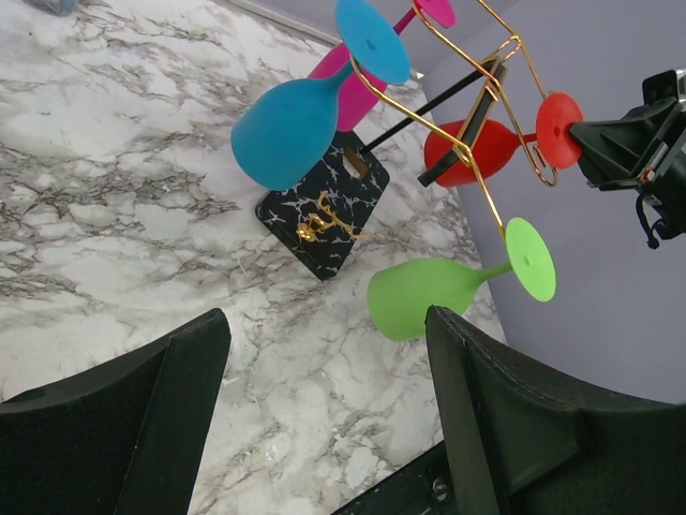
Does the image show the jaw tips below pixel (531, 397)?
no
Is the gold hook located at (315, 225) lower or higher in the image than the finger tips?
higher
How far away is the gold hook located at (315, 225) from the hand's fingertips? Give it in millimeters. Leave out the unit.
432
